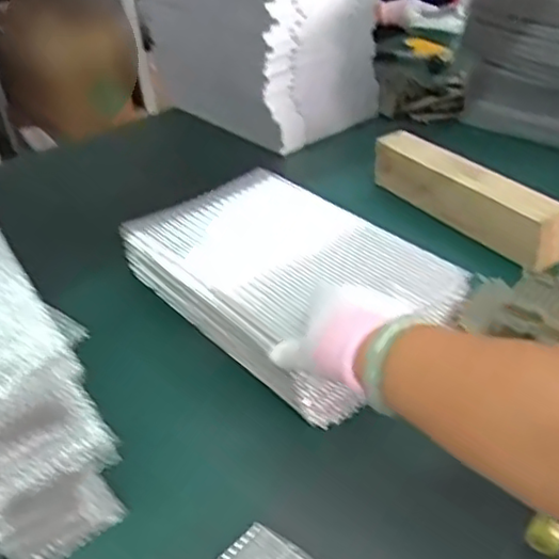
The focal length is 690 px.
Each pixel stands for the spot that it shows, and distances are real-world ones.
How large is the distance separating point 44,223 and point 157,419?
23.61 inches

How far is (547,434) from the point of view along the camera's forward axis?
0.356 metres

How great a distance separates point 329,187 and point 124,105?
162.5 cm

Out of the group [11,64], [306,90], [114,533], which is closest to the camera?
[114,533]

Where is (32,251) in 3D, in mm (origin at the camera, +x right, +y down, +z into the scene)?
(-379, -43, 1082)

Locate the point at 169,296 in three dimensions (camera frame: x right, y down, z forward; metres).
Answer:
(-0.118, 0.018, 0.751)

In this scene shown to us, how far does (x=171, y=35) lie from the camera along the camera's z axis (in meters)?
1.223

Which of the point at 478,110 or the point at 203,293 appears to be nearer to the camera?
the point at 203,293

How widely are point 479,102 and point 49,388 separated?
2.743 ft

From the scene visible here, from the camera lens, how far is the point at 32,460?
0.449 m

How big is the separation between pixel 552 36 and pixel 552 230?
14.88 inches

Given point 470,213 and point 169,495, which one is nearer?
point 169,495

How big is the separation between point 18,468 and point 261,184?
495 millimetres

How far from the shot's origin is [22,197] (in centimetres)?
107.0

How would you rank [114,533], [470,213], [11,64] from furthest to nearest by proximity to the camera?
[11,64] > [470,213] > [114,533]

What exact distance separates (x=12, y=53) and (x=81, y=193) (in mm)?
1756

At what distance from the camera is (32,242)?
108.1 centimetres

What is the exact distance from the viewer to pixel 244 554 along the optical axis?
49.8 cm

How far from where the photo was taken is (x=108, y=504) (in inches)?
21.12

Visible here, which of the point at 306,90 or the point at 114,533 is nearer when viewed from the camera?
the point at 114,533

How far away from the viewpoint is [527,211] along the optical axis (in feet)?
2.389

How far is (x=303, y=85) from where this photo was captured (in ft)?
3.326

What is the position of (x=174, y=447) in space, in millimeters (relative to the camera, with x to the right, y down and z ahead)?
(-85, 136, 563)
